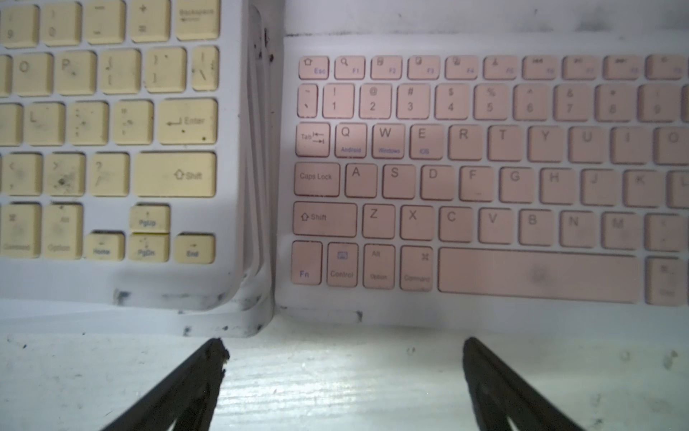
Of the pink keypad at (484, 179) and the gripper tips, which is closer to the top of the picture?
The pink keypad at (484, 179).
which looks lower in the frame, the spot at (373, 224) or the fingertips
The fingertips.
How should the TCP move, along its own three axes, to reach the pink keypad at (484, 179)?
Right 0.064 m, up 0.051 m, forward 0.044 m.
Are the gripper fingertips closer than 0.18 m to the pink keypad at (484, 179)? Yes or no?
Yes.
